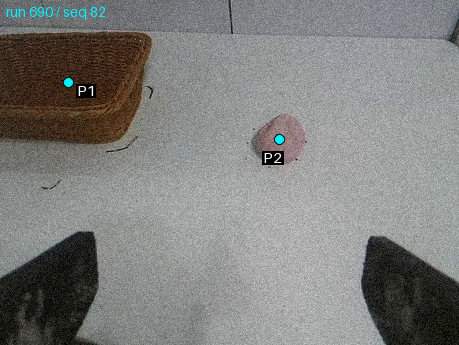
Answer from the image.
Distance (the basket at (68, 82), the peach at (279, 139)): 15.0 in
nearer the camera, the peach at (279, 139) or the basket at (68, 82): the peach
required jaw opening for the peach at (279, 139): 2.6 in
